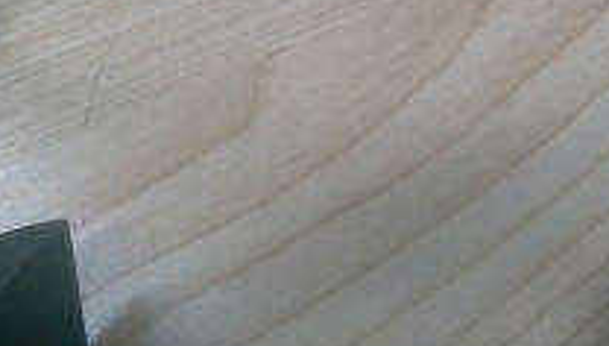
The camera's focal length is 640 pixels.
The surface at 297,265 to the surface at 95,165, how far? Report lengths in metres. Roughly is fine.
0.05
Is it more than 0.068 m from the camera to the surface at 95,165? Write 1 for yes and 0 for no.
1
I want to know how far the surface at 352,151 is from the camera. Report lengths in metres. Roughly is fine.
0.15
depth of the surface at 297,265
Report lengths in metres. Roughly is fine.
0.14
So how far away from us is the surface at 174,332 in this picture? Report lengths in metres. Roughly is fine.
0.13
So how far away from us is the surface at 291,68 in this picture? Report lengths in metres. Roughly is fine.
0.16
